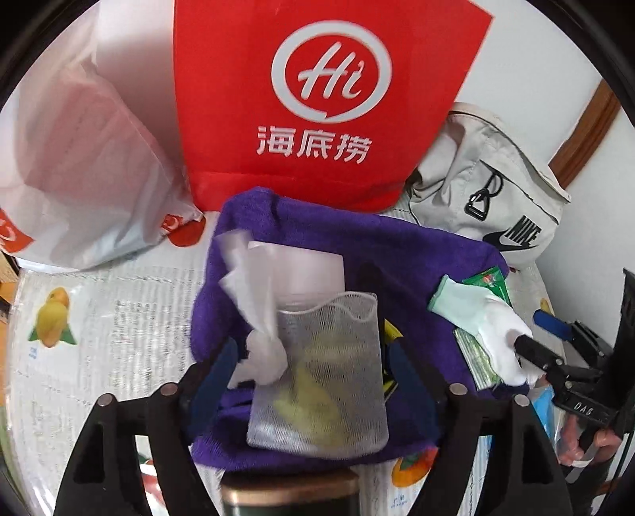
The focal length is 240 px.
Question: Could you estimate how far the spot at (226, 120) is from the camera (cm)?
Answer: Depth: 15.1 centimetres.

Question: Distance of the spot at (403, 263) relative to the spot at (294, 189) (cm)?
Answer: I'd say 13.7 centimetres.

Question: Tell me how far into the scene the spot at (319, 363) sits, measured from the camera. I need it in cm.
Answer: Roughly 14.4 centimetres from the viewpoint.

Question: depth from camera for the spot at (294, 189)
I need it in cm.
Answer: Depth: 22.4 centimetres.

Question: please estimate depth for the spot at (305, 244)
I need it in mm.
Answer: About 231 millimetres.

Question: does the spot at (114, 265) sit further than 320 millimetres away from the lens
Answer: No

